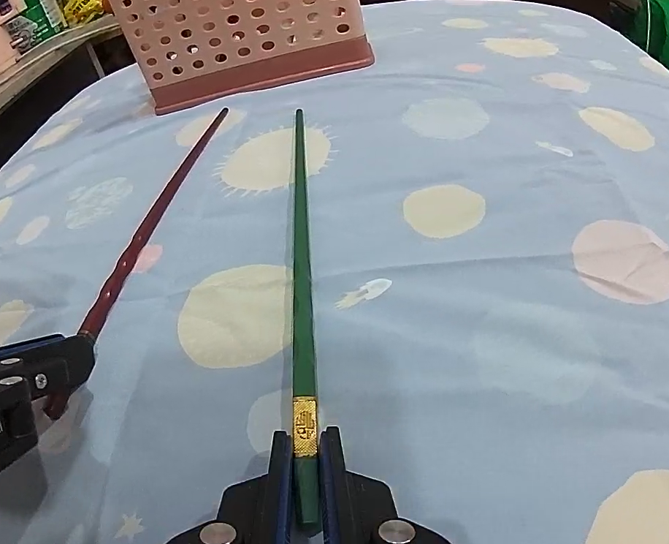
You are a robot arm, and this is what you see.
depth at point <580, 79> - 10.5 inches
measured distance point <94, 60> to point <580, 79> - 31.0 inches
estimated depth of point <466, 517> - 4.0 inches
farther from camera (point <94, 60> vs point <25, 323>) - point <94, 60>
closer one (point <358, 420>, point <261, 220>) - point <358, 420>
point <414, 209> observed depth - 7.5 inches
